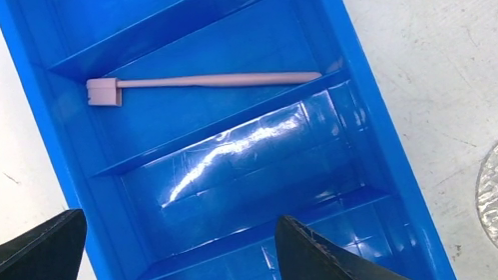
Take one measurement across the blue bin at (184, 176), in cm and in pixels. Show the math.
Real span: about 19.5 cm
Edges: (66, 195), (372, 74)
Apparent span = sqrt((372 - 66)^2 + (195 - 74)^2) = 329 px
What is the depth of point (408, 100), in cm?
29.0
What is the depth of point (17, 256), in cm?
9.7
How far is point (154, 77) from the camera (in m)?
0.318
